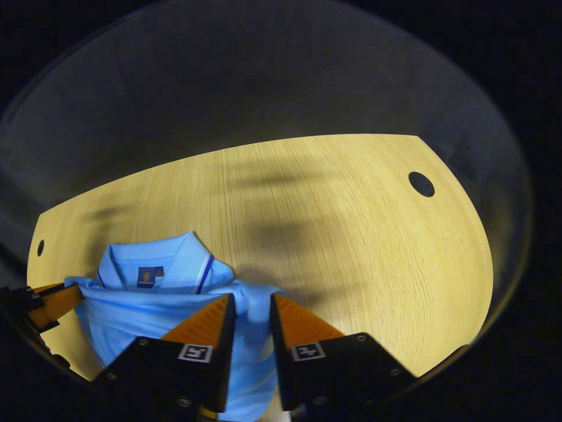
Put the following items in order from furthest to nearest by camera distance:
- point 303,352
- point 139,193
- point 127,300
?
point 139,193 > point 127,300 > point 303,352

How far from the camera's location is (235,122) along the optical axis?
0.807 feet

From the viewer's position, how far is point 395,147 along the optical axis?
32.8 centimetres

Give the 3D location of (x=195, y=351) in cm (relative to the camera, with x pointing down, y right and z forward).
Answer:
(7.2, -3.4, 5.5)

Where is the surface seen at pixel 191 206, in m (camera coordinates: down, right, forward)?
(-0.008, -0.125, 0.240)

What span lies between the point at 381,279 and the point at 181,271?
22.4 centimetres

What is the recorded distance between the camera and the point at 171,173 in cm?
28.1

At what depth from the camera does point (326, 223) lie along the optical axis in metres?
0.224

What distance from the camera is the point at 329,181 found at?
26.6 cm

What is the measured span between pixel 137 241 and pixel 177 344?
0.215m

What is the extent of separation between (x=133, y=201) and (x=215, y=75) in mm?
261

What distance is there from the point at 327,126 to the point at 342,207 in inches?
6.87

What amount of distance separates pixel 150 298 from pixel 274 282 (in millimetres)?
134

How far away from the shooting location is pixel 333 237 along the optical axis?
21.3 centimetres

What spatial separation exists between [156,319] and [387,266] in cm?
26.4

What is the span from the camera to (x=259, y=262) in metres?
0.195

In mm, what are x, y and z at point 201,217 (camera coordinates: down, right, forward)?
(9, -104, 229)

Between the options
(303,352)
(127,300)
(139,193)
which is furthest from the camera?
(139,193)

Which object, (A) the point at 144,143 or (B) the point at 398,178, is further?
(B) the point at 398,178

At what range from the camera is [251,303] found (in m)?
0.131

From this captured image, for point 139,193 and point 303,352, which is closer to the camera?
point 303,352

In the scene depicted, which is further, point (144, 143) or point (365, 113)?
point (365, 113)

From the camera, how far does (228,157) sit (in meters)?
0.300
